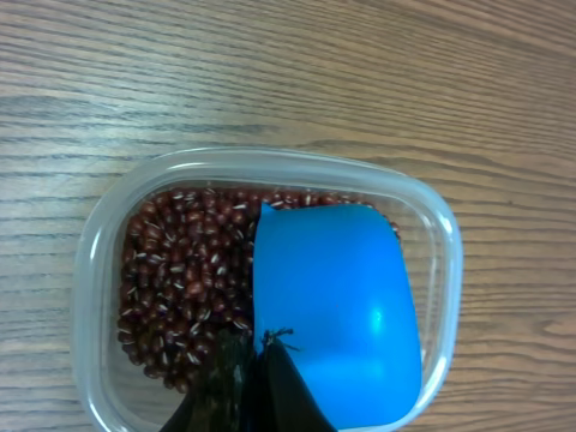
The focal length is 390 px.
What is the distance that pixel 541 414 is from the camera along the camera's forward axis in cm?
32.2

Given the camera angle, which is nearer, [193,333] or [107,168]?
[193,333]

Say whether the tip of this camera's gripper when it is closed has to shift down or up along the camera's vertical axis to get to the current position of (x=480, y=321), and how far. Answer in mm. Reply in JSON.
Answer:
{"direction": "down", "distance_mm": 41}

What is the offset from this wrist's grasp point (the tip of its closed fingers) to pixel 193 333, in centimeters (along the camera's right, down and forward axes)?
(-3.3, 1.6, 6.9)

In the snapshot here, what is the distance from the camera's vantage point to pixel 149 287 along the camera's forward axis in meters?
0.16

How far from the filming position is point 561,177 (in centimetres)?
31.1

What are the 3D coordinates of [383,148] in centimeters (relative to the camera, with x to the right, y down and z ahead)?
(5.9, -4.2, 24.8)

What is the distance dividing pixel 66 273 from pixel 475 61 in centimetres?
28.5

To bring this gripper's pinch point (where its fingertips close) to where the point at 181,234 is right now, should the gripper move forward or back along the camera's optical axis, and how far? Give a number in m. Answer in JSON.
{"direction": "forward", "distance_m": 0.073}

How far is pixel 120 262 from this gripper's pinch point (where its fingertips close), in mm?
90

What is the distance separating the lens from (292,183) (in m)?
0.19

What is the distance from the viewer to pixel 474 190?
0.28m

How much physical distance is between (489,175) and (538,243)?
0.236ft

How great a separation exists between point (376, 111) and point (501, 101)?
10.3cm

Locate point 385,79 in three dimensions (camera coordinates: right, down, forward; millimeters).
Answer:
(60, -85, 246)

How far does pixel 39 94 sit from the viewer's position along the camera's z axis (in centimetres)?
17.4

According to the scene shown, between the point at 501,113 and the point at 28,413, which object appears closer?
the point at 28,413

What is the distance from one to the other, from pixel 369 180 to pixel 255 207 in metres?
0.05

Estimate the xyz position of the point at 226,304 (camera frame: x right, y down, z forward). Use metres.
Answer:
(-0.027, 0.038, 0.166)

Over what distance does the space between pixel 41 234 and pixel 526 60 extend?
0.33m

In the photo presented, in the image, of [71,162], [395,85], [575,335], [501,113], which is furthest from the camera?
[575,335]

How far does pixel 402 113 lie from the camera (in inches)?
9.92

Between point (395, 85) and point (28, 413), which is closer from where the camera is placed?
point (28, 413)

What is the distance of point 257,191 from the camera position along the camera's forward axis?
0.18 m

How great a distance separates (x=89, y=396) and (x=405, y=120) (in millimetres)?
226

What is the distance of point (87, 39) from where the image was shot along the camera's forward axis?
0.18 meters

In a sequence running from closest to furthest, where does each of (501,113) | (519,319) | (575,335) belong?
(501,113) → (519,319) → (575,335)
